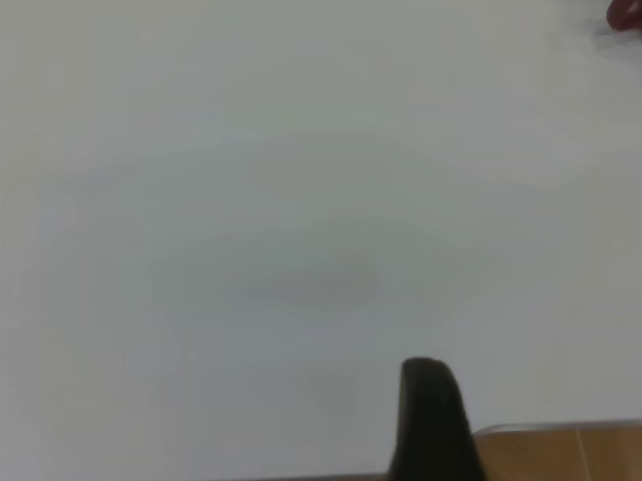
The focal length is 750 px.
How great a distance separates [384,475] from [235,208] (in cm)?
41.9

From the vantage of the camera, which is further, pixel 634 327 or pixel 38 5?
pixel 38 5

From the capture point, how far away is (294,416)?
1.443 feet

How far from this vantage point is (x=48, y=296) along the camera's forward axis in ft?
1.558

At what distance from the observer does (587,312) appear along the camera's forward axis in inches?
18.43

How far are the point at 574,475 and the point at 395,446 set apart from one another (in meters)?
1.406

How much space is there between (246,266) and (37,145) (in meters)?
0.178

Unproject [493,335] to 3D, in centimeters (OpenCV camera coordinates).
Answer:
(10.5, 5.8, 46.1)

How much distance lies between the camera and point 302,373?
0.451 m

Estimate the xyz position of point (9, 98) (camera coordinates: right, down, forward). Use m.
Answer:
(-0.226, -0.103, 0.545)

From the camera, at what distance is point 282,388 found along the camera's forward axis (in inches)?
17.60

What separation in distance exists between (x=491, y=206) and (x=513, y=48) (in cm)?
13.7

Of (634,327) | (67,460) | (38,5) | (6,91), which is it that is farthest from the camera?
(38,5)

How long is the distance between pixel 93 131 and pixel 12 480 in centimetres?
23.9

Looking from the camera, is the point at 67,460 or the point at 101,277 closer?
the point at 67,460

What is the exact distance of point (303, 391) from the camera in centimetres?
44.7

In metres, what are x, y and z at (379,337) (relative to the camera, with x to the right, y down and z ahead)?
(0.036, 0.060, 0.461)

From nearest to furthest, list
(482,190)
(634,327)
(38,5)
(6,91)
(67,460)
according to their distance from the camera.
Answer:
(67,460)
(634,327)
(482,190)
(6,91)
(38,5)

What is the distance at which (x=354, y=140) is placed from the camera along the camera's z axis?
0.527m

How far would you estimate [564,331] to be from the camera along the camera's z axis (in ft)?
1.519

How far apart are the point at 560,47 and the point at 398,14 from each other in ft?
0.401

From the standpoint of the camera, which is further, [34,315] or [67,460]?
[34,315]

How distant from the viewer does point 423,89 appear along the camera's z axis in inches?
21.49
